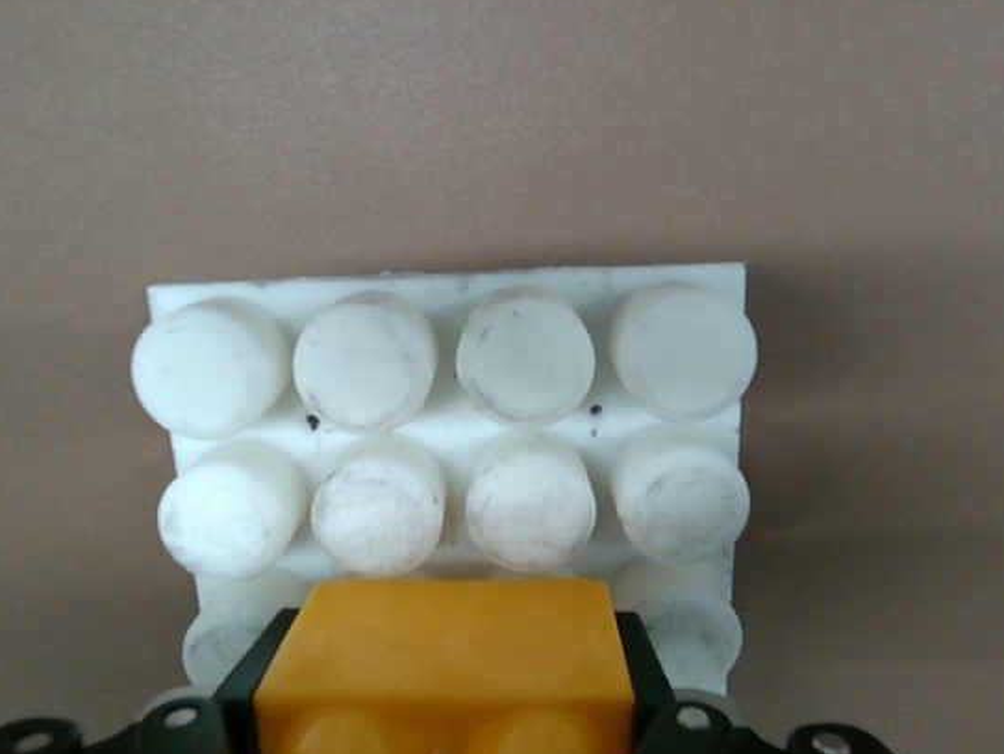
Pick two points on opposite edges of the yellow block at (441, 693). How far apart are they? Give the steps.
Physical span ~ 5.9 cm
Edge pixels: (256, 693), (632, 693)
Apparent span = 632 - 256 = 376 px
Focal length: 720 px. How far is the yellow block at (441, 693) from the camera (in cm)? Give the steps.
Distance from the camera = focal length * physical span / apparent span = 720 * 5.9 / 376 = 11.3 cm
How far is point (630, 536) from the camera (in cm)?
14.3
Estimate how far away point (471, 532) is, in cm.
14.2
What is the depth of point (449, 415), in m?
0.145
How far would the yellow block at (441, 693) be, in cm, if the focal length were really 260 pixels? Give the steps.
Distance from the camera = focal length * physical span / apparent span = 260 * 5.9 / 376 = 4.1 cm
